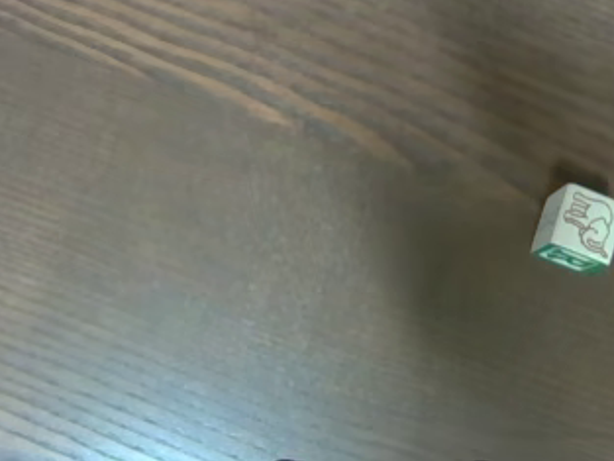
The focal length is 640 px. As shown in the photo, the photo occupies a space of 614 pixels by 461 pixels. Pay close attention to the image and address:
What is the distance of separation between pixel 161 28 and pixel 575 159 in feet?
0.718

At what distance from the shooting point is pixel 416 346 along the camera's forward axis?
298 mm

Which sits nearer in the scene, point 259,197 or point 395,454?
point 395,454

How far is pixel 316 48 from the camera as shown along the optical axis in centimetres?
33.0

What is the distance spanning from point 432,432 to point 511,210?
0.115 meters

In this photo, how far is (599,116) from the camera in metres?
0.322

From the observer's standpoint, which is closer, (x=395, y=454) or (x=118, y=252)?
(x=395, y=454)

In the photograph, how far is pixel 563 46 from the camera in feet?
1.083

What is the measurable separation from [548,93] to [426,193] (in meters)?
0.086

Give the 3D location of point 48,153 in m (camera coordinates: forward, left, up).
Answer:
(0.318, 0.121, 0.036)

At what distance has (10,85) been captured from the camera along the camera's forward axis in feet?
1.067

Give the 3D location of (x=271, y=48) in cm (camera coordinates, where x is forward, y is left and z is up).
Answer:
(33.0, 1.7, 9.1)

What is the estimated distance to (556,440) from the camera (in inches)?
11.32

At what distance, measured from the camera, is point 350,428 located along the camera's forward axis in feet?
0.952

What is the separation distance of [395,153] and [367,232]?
4.2 cm

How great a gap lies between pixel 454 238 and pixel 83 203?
0.177m

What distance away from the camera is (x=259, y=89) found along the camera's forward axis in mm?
325

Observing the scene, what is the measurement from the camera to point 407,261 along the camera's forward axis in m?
0.306

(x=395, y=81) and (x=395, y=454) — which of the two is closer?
(x=395, y=454)

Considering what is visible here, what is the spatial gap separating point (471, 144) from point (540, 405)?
0.133 metres

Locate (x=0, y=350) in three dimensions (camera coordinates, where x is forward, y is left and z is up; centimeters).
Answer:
(29.9, 13.6, -5.4)
